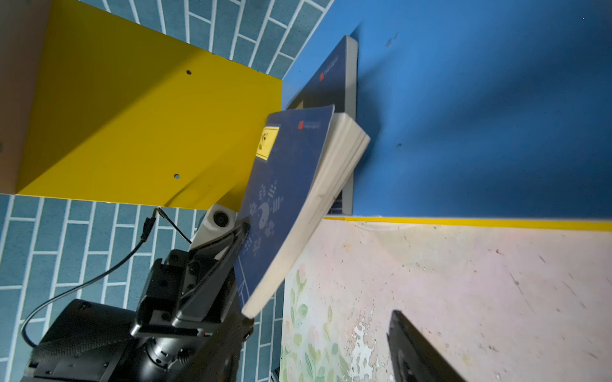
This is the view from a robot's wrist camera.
- hand lined up w/ the held paperback near 284,185 to within 15 mm? Yes or no?
- no
- How far is the flat navy book near 334,72 from where the fingertips are in mm?
- 172 mm
- 100 mm forward along the gripper axis — would that still leave it short of the held paperback near 284,185? Yes or no?
- no
